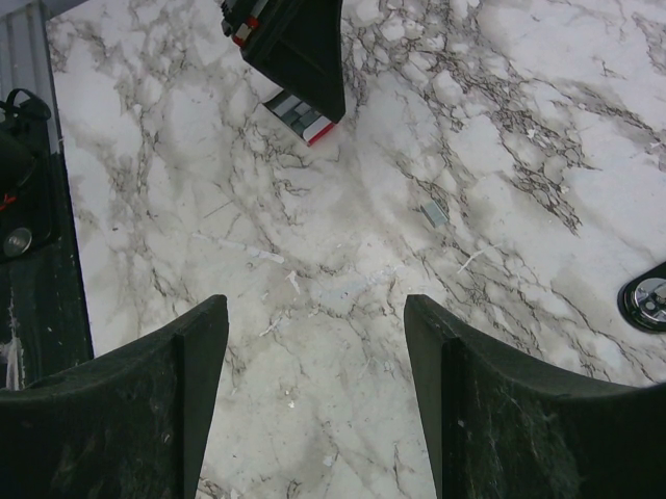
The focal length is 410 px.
does the camera sit more than 40 centimetres from the surface at (x=151, y=295)
(yes/no)
No.
From this vantage point, how far off is the surface at (x=541, y=386)?
The depth is 6.6 centimetres.
Can you tell how much farther the camera is from the surface at (x=591, y=101) than from the surface at (x=623, y=383)?
I'd say 7.7 centimetres.
